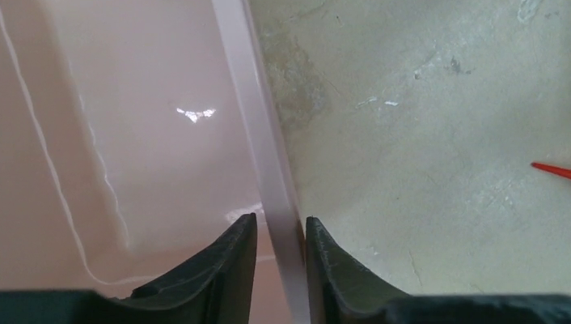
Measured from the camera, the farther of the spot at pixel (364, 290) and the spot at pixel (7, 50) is the spot at pixel (7, 50).
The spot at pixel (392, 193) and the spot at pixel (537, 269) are 13 cm apart.
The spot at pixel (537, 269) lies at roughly 27 cm from the camera.
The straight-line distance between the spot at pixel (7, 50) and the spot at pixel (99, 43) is 6 cm.
